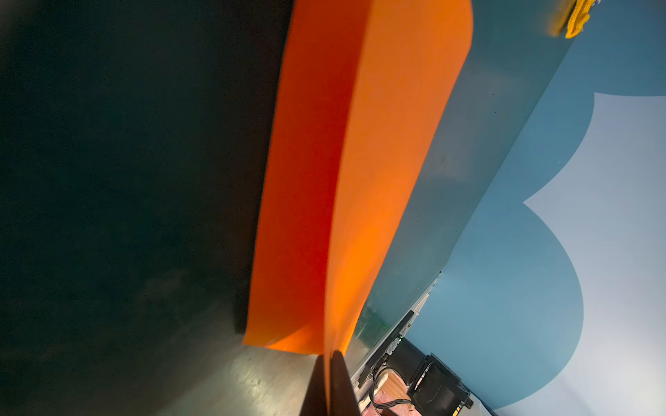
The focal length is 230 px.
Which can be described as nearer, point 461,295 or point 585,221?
point 585,221

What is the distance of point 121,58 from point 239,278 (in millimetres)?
51

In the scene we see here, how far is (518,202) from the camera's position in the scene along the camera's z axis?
51.3 cm

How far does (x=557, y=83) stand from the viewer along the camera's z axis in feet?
1.43

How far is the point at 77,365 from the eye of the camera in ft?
0.15

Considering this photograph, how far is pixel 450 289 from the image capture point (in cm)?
63.9

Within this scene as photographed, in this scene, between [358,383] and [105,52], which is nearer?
[105,52]

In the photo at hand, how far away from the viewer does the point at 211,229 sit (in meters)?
0.05

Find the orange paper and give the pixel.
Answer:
[360,162]

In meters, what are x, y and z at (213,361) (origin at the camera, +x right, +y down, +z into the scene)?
(-0.038, 0.043, 0.076)

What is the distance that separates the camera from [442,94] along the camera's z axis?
10.1 centimetres

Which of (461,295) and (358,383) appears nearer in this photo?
(358,383)

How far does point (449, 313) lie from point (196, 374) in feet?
2.38

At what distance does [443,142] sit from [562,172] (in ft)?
1.69

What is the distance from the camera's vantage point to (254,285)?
7.3 centimetres

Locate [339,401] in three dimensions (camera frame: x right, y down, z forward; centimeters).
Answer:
(0.3, 4.8, 6.7)

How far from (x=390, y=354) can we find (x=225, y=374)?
0.43 m

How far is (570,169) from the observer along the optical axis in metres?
0.46
